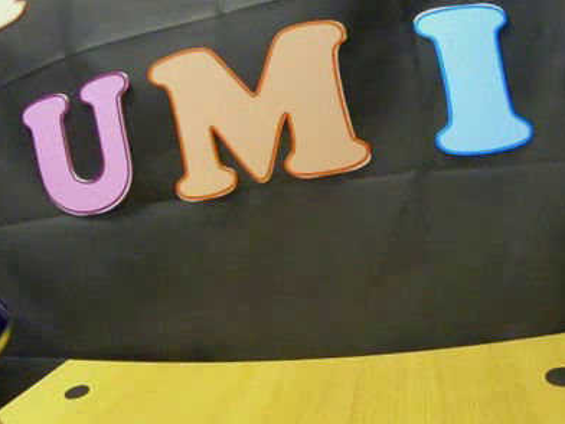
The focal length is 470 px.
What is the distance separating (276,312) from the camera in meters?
0.821

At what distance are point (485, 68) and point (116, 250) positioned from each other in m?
0.767

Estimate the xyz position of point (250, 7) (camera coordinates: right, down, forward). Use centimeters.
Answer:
(-6.6, -42.8, 79.8)

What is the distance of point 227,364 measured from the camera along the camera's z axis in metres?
0.782

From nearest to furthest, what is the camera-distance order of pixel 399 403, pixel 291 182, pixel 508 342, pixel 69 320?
pixel 399 403
pixel 508 342
pixel 291 182
pixel 69 320

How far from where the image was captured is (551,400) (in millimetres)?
479

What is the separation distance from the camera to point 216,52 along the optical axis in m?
0.818

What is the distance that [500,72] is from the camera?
0.692m

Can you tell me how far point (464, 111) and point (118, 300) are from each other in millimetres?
754

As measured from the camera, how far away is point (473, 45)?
0.700m

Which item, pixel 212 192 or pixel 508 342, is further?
pixel 212 192

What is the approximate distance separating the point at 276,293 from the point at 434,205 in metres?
0.320

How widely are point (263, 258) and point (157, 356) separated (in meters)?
0.328

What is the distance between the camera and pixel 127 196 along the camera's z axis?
88.5cm

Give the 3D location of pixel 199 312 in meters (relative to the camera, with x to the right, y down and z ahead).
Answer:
(-0.157, 0.206, 0.859)

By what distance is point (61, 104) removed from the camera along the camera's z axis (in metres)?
0.923

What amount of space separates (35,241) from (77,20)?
0.561m

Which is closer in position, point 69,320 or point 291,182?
point 291,182

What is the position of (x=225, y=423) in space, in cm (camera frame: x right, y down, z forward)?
(-8.3, 31.8, 57.9)

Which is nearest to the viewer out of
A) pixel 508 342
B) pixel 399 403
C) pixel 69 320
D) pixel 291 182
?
pixel 399 403

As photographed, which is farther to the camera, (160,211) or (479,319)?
(160,211)

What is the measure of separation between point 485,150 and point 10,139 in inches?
39.07

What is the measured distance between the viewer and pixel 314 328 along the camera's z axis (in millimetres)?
804
